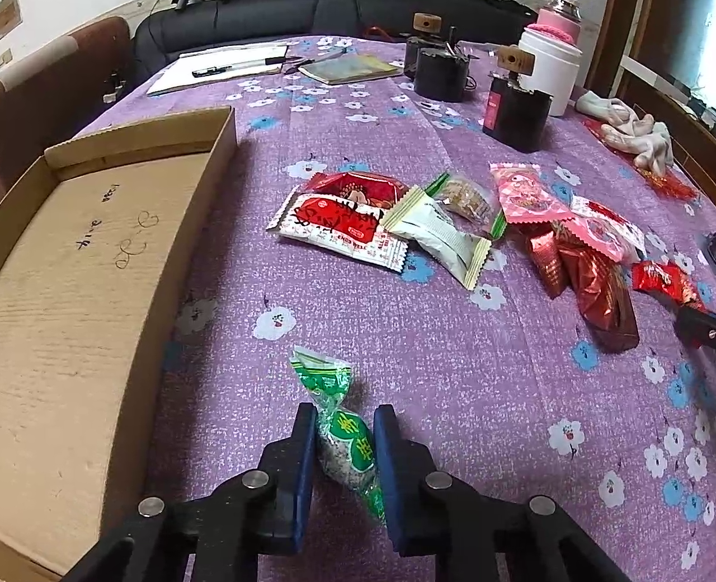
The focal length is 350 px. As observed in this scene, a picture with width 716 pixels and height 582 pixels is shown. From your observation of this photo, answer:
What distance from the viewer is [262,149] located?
0.24m

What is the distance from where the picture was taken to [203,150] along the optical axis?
0.24 metres

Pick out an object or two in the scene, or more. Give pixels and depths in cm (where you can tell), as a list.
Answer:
- white-and-red sachet (342, 225): 17.8 cm
- green twist-wrapped candy (342, 435): 10.3 cm
- shallow cardboard tray (40, 296)

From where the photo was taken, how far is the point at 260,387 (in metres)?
0.13

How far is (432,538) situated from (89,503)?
135 millimetres

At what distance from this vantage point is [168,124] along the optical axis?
216mm

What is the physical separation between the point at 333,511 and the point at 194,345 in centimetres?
9.3

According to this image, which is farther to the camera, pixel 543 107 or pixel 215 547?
pixel 543 107

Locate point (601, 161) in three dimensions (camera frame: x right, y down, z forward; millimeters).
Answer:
(251, -140, 271)

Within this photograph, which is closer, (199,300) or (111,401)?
(111,401)

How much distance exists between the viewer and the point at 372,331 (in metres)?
0.15

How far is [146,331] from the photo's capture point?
0.11m

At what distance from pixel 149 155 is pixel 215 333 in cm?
19.6

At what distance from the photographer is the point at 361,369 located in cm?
14.0

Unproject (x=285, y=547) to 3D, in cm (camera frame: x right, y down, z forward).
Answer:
(-1.6, 5.6, 5.9)

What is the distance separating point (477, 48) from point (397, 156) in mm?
262

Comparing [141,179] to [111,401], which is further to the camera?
[141,179]

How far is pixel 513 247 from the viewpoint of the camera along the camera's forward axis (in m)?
0.19
